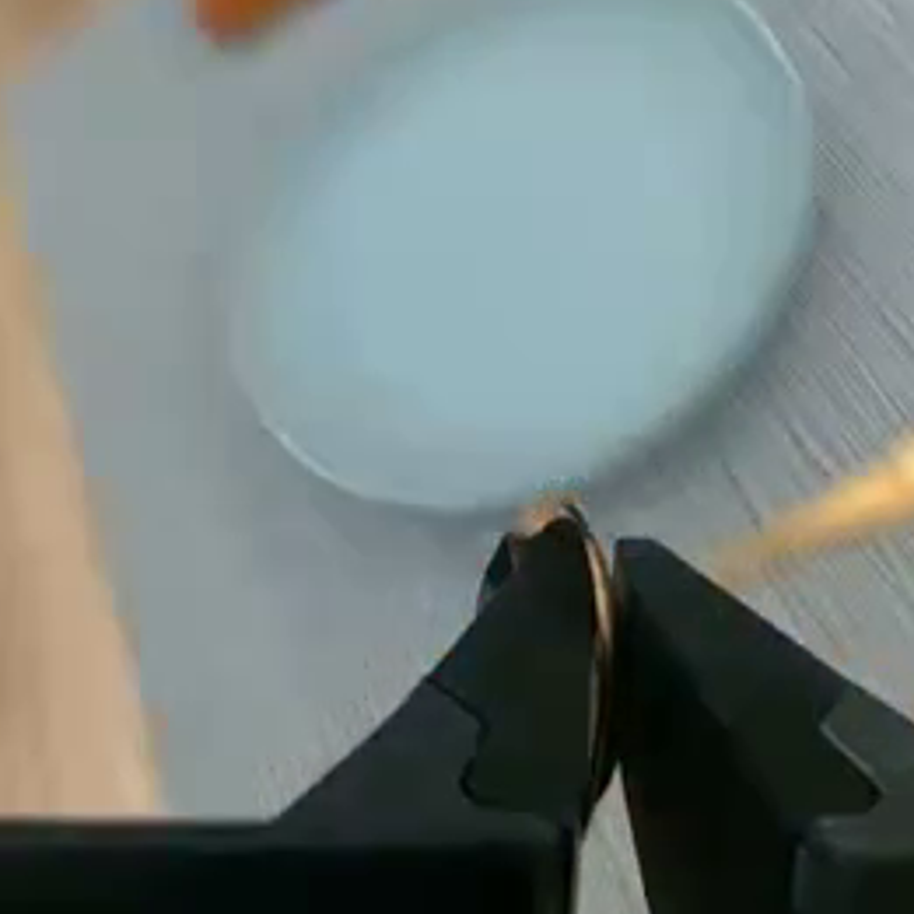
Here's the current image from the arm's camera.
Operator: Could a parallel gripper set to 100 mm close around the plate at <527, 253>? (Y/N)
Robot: N.
